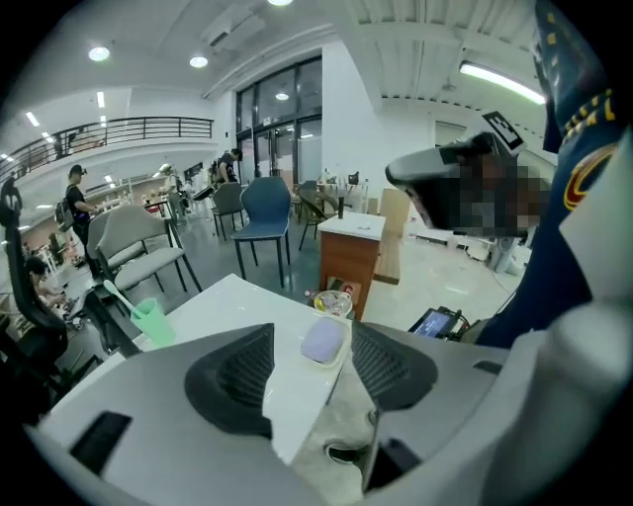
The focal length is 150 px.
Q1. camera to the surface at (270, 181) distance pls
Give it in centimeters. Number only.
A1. 121.7

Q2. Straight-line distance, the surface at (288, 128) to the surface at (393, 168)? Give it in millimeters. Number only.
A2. 4784

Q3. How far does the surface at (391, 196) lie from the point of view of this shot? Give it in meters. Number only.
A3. 2.842

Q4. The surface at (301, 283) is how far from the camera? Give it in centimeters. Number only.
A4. 119.8

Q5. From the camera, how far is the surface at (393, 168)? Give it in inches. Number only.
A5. 5.4

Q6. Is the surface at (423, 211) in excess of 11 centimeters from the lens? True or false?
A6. true

